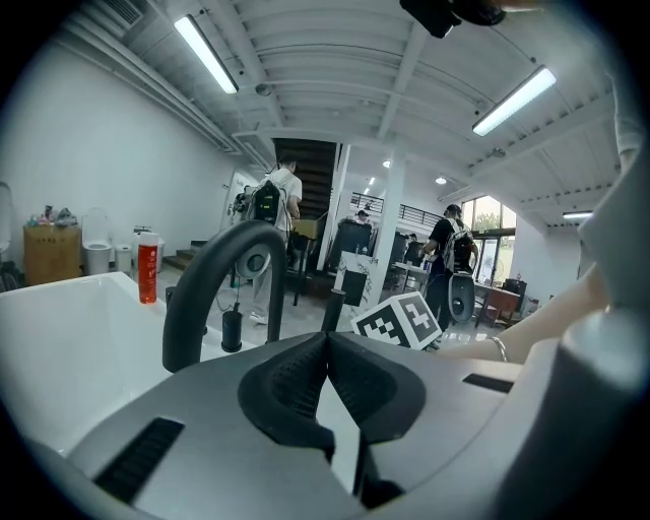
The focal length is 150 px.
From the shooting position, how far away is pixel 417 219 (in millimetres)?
9058

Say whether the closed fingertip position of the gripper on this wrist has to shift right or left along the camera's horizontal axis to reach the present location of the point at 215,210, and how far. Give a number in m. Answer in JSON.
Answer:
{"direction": "left", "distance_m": 3.433}

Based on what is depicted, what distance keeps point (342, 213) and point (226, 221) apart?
3.861m

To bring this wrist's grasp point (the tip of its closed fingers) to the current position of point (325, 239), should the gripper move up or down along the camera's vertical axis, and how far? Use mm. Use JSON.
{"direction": "up", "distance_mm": 428}

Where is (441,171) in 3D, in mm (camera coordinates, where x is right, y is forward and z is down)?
(2586, 2735, -1973)

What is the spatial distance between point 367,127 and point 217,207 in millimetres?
4634

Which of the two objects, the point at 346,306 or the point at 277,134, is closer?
the point at 346,306

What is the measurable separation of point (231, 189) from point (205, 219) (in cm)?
138.2

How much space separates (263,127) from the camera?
9.229ft

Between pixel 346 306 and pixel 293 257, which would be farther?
pixel 293 257

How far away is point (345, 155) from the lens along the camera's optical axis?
9.503ft

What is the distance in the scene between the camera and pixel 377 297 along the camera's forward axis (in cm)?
272.3

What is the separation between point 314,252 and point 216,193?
3.656 m

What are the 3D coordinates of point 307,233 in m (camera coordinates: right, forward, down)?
(-0.343, 2.686, -0.446)

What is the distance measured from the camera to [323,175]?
157.17 inches

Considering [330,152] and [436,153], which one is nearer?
[436,153]

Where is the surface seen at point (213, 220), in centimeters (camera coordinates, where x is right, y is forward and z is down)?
(-350.9, 410.9, -116.6)

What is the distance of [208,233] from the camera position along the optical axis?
4015 millimetres

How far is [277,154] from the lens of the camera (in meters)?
3.548

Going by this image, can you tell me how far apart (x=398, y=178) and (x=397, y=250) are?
1430 millimetres

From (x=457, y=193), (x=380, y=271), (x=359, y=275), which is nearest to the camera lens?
(x=359, y=275)

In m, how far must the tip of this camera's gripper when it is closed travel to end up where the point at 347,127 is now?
3.643

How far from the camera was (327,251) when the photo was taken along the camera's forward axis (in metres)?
3.126

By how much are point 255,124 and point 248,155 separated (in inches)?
49.52

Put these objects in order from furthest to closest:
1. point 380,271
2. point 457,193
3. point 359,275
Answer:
point 457,193
point 380,271
point 359,275

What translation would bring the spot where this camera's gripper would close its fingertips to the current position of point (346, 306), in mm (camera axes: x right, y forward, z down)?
(295, 2141, 669)

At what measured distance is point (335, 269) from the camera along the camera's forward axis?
10.087 feet
